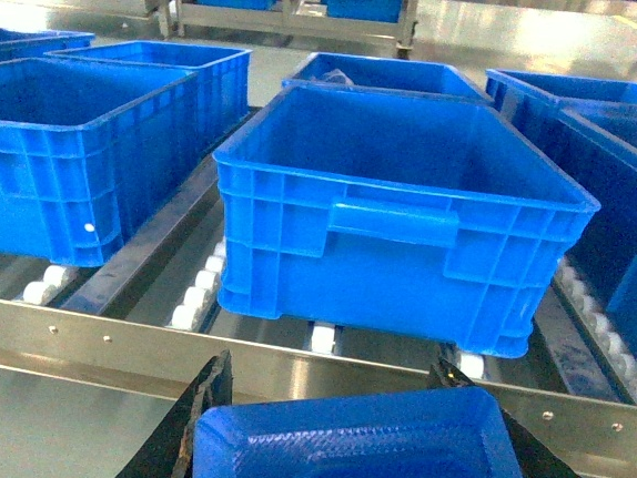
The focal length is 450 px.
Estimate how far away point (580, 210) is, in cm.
34.4
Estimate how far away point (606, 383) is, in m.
0.397
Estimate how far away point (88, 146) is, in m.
0.450
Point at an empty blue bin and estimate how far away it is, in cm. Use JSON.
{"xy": [398, 221], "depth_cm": 36.0}
